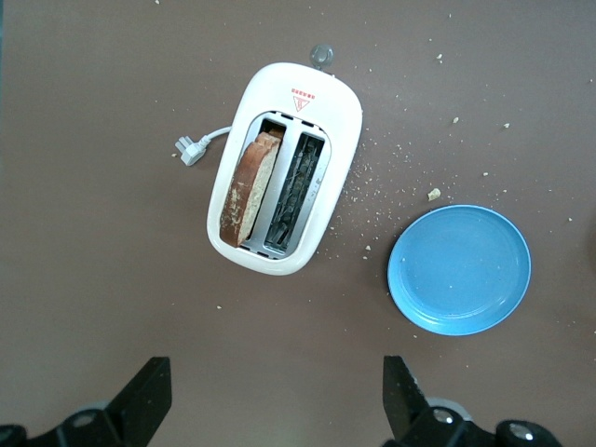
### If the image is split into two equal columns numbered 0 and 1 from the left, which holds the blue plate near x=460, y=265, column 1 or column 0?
column 1

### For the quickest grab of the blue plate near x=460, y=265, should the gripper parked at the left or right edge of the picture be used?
right

